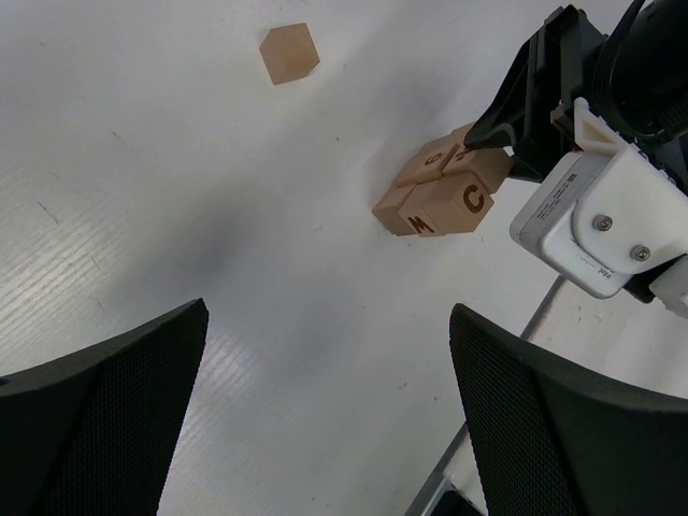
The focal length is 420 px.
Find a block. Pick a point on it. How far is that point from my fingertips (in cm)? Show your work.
Where the fingertips would meet: at (325, 310), depth ≈ 14.9 cm
Block: at (287, 47), depth ≈ 29.9 cm
Ahead = object depth - fingertip depth = 29.9 - 14.9 = 15.0 cm
Right of the fingertips ≈ -3.3 cm
Down from the fingertips ≈ -17.0 cm
Straight-line distance = sqrt(ahead^2 + right^2 + down^2) = sqrt(15.0^2 + (-3.3)^2 + (-17.0)^2) = 22.9 cm
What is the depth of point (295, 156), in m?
0.333
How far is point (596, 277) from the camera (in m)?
0.148
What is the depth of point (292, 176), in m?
0.332
